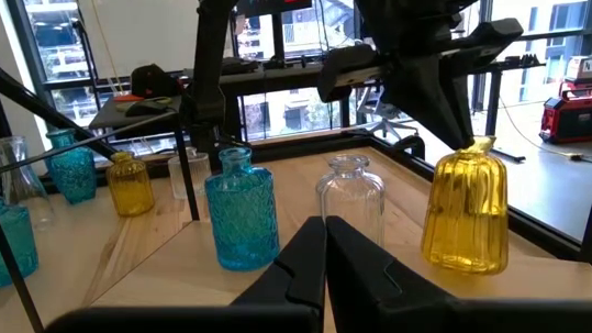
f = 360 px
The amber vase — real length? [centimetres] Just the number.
10.4

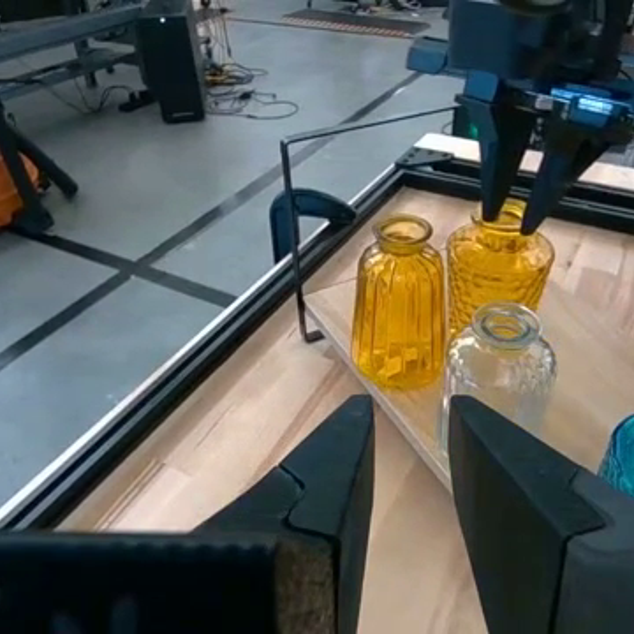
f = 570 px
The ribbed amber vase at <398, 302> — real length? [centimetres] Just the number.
11.9

